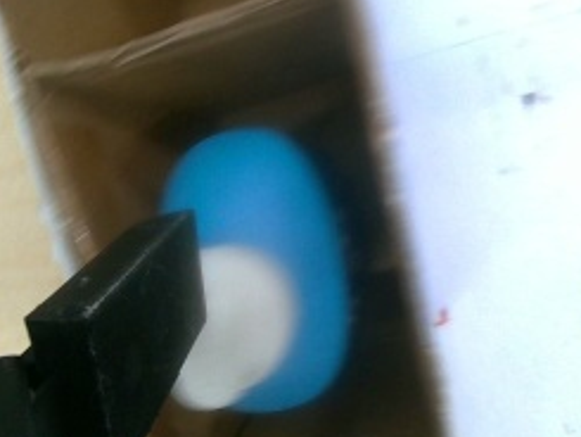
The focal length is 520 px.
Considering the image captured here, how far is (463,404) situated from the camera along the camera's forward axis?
0.998 ft

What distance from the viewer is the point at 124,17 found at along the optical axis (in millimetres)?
224

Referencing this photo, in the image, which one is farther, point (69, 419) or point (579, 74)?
point (579, 74)

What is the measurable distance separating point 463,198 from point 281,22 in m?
0.18

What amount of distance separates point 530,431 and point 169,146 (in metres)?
0.26

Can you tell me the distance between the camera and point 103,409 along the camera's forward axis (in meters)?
0.07

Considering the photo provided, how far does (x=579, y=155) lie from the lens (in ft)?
0.91

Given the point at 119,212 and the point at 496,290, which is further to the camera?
the point at 496,290

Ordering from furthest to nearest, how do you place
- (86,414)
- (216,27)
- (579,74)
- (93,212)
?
(579,74), (93,212), (216,27), (86,414)

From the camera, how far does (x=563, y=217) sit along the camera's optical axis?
0.28 metres

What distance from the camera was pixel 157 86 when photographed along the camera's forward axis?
188 millimetres

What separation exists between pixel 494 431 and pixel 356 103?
0.702 ft

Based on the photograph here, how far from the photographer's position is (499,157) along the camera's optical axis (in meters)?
0.29

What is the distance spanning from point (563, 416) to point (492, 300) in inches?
3.31

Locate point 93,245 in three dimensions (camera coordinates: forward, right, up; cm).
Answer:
(16.1, -5.8, -0.8)

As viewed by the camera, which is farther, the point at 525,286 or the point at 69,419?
the point at 525,286

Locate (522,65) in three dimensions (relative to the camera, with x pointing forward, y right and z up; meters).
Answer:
(0.279, 0.132, 0.087)

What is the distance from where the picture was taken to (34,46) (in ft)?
0.52

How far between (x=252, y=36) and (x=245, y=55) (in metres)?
0.02

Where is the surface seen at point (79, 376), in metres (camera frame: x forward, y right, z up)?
(0.071, -0.028, -0.021)

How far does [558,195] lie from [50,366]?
283 millimetres

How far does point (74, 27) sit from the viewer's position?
0.602 ft

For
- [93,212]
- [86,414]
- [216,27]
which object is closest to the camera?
[86,414]
